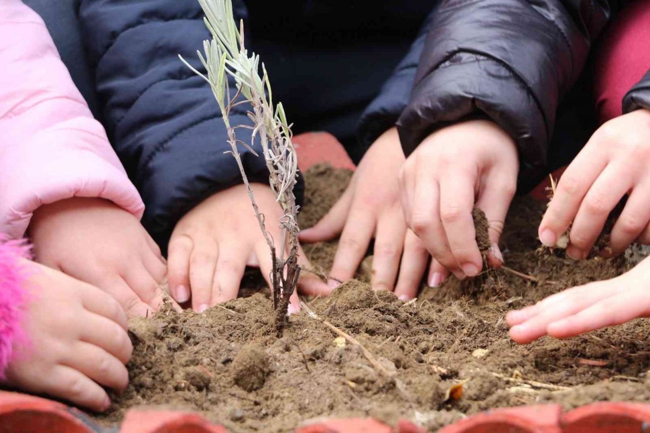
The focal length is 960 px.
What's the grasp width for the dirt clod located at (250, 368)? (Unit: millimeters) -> 30 mm
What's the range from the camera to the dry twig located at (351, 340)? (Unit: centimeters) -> 66.6 cm
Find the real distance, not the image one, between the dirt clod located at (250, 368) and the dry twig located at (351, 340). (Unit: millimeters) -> 76 mm
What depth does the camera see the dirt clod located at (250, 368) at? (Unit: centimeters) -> 63.3 cm
